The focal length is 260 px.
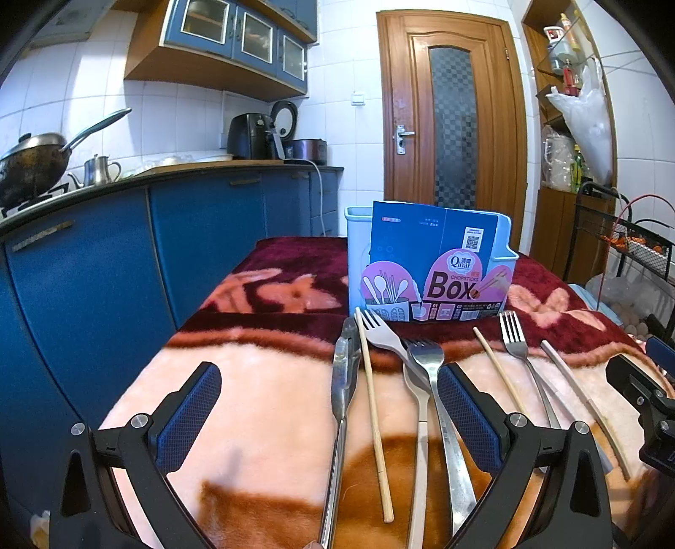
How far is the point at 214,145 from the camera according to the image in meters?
1.16

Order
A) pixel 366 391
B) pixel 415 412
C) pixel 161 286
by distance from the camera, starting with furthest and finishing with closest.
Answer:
pixel 161 286 → pixel 366 391 → pixel 415 412

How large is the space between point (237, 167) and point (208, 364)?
800 millimetres

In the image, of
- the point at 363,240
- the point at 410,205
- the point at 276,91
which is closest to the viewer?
the point at 410,205

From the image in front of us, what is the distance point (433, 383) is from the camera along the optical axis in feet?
0.53

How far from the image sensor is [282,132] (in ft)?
4.55

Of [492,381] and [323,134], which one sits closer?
[492,381]

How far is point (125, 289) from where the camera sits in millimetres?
461

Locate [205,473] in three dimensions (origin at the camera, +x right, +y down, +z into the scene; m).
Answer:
(-0.073, 0.106, 0.109)

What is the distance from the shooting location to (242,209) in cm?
81.2

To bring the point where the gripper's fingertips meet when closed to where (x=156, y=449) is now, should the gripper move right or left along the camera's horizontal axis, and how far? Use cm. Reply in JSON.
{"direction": "left", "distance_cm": 5.2}

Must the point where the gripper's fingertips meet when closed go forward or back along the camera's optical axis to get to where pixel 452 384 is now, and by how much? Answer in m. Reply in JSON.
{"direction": "back", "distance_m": 0.038}

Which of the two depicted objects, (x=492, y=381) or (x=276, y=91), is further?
(x=276, y=91)

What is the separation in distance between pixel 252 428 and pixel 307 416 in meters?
0.04

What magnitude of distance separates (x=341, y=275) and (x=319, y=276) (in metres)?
0.03

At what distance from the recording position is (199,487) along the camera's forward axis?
0.10 m

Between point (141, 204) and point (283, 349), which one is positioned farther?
point (141, 204)

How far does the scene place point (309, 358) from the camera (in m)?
0.21

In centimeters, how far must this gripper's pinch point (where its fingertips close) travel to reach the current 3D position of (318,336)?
10.5

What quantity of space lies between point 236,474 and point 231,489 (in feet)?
0.04

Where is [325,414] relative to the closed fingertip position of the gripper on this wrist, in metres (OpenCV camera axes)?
(-0.004, 0.047, 0.027)

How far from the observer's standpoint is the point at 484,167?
1182 mm

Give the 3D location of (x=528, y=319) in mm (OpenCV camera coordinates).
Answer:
(231, 35, 240)

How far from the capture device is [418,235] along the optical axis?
0.713 ft

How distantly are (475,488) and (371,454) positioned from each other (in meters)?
0.07

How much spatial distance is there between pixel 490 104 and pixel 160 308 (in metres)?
1.79

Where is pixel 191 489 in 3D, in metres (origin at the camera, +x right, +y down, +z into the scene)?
(-0.079, 0.112, 0.097)
